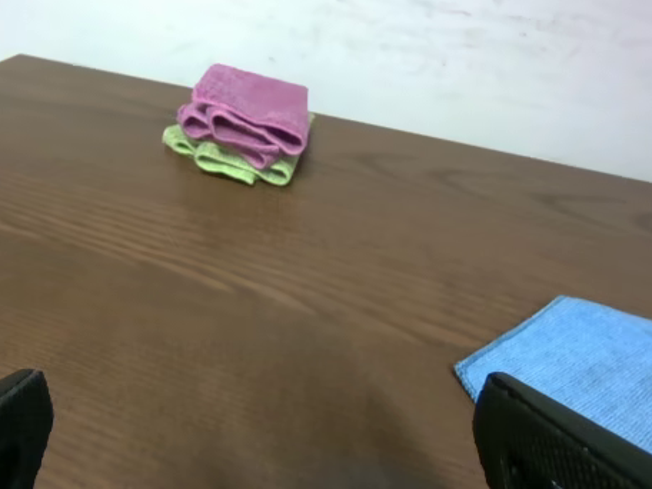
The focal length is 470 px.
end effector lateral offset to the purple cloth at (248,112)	Left by 0.01m.
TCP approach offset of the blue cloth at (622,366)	0.17m.
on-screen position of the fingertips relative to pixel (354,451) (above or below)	Above.
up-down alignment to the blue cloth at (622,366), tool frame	Down by 0.15m.
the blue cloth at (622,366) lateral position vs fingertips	Right by 0.25m.
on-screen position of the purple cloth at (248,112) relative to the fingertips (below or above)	Above.
